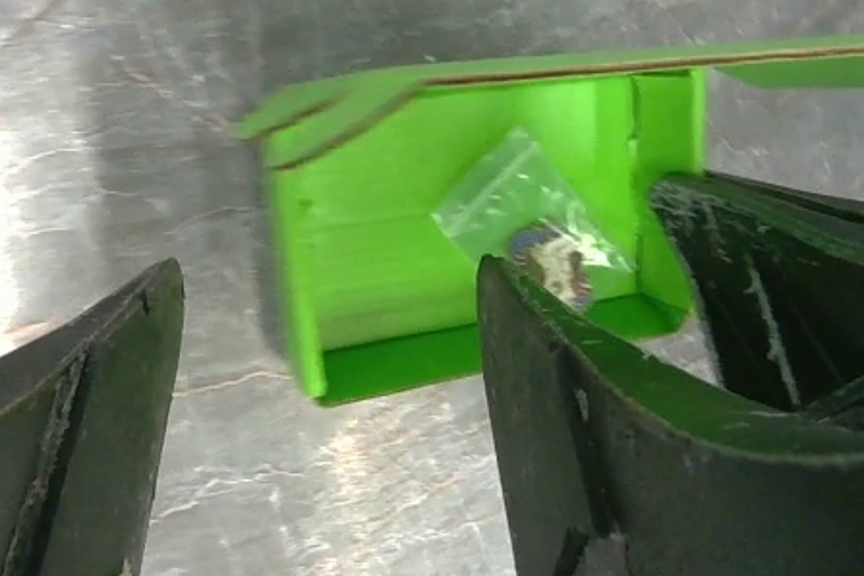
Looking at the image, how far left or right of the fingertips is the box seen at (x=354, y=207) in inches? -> Right 0.3 inches
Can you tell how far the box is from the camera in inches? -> About 8.9 inches
